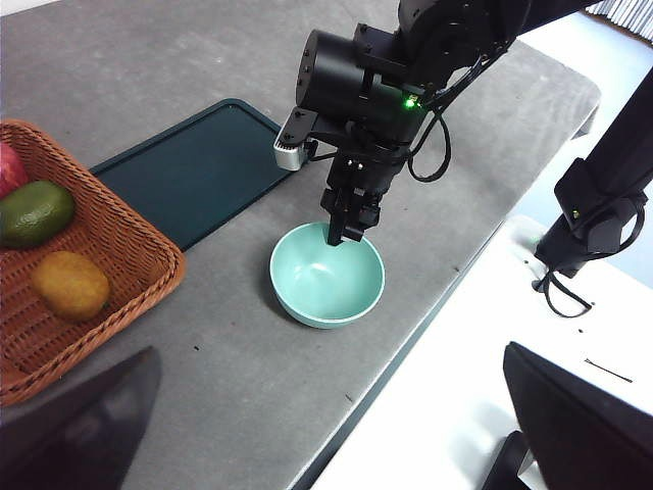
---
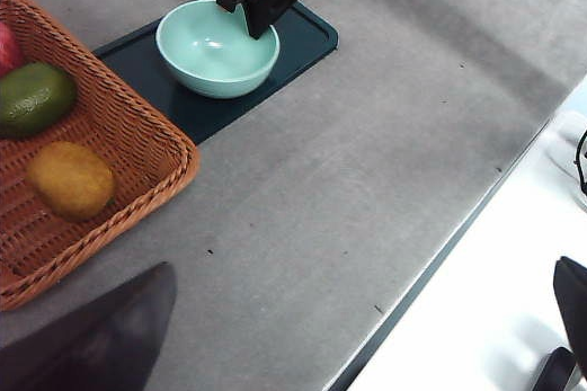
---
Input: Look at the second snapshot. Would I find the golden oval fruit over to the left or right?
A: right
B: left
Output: B: left
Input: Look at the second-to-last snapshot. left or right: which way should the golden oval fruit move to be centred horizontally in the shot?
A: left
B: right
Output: B: right
